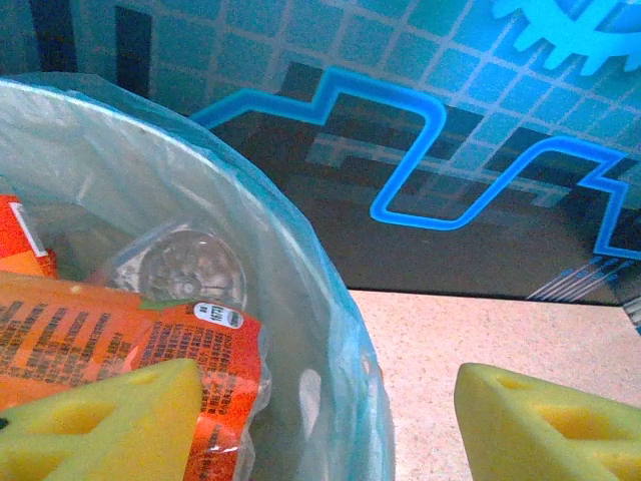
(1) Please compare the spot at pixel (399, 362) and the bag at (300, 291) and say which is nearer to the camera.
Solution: bag at (300, 291)
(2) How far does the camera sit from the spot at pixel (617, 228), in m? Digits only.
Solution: 0.517
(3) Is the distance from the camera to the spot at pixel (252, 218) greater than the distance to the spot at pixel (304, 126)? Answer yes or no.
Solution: no
